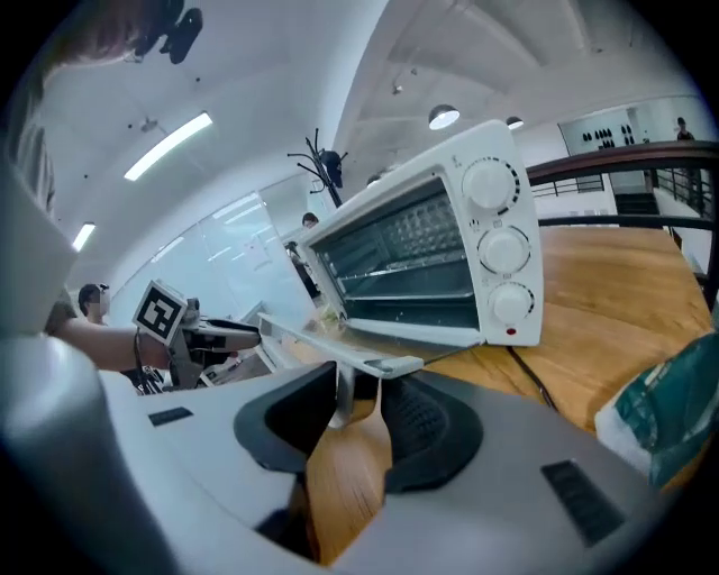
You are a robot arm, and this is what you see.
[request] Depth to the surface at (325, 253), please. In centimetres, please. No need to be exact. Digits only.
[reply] 41
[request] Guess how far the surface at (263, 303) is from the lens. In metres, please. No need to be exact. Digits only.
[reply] 2.44
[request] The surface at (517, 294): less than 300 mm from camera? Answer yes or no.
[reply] Yes
